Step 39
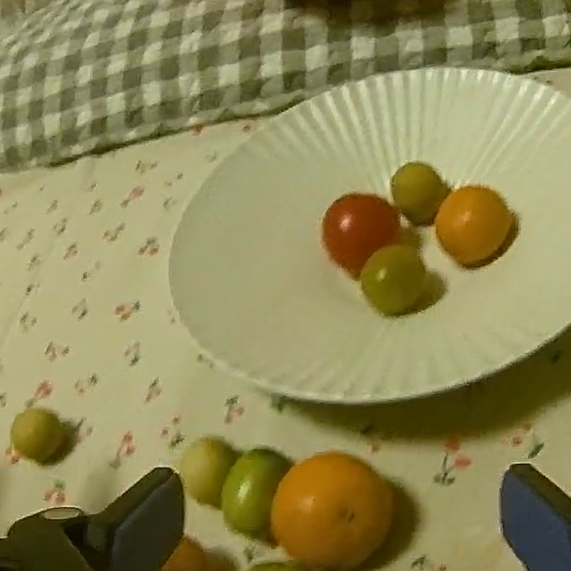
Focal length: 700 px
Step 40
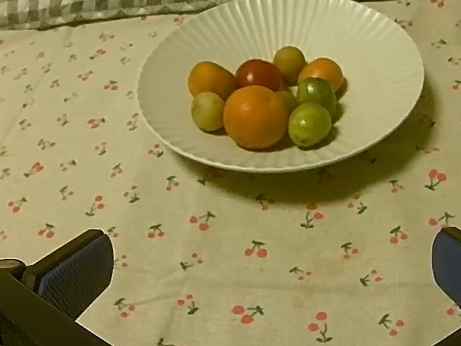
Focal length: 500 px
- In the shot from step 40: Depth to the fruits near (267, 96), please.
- 32 centimeters.
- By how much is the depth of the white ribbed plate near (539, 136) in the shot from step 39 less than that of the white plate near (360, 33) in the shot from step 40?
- 9 centimeters.
